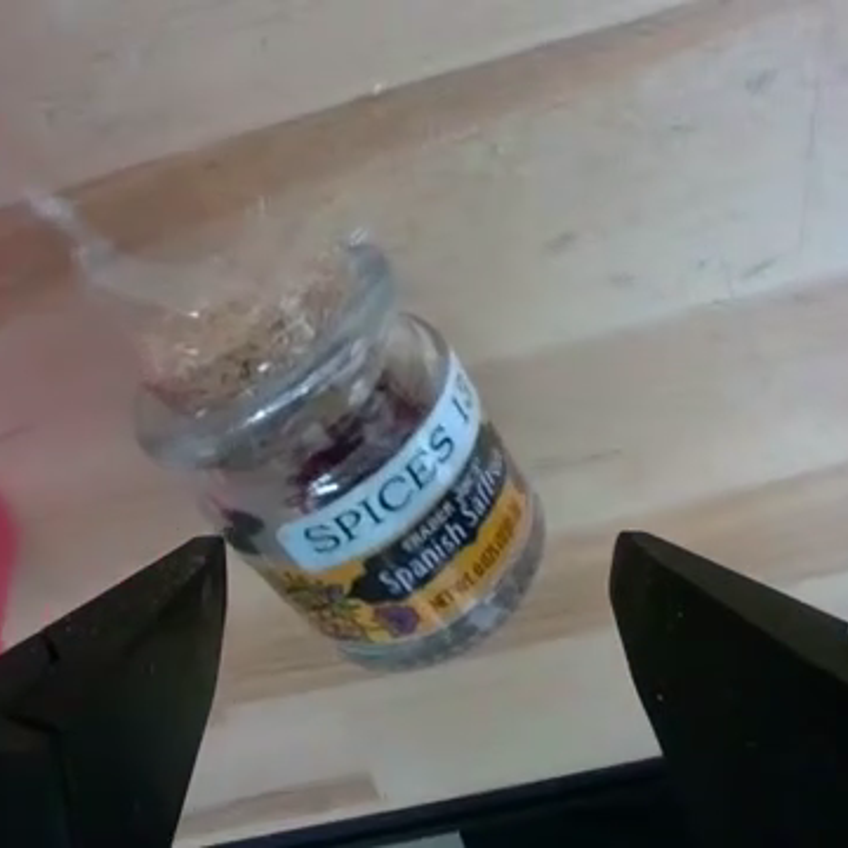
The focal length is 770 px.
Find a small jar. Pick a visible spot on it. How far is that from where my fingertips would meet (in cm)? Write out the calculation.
Where the fingertips would meet: pixel (423, 564), depth ≈ 11.0 cm
Small jar: pixel (307, 403), depth ≈ 9.3 cm
Forward = object depth - fingertip depth = 9.3 - 11.0 = -1.7 cm
Right of the fingertips ≈ -1.6 cm
Down from the fingertips ≈ -2.2 cm
Total distance = sqrt(forward^2 + right^2 + down^2) = sqrt((-1.7)^2 + (-1.6)^2 + (-2.2)^2) = 3.2 cm
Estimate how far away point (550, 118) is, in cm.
10.2
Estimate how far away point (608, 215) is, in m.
0.111
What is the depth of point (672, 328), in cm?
12.4
